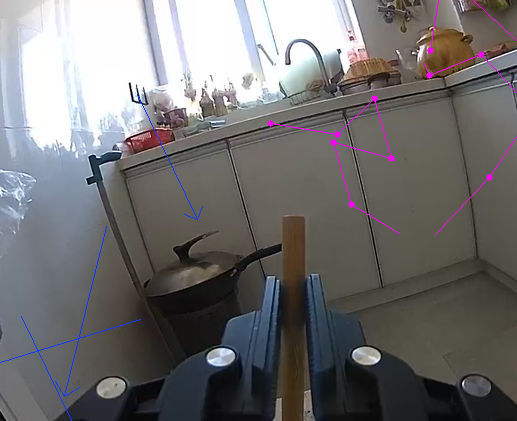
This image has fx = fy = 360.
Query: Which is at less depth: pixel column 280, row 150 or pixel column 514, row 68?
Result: That's pixel column 514, row 68.
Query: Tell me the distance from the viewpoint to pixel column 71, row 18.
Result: About 96.6 cm from the camera.
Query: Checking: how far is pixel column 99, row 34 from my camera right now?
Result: 117.8 cm.
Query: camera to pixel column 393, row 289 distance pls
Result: Depth: 123.1 cm.
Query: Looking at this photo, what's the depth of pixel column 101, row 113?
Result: Maybe 114.3 cm.
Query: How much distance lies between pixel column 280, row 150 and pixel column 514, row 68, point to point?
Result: They're about 76.3 cm apart.
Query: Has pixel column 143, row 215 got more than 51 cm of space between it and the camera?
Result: yes
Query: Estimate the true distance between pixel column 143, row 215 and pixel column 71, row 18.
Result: I get 75.0 cm.
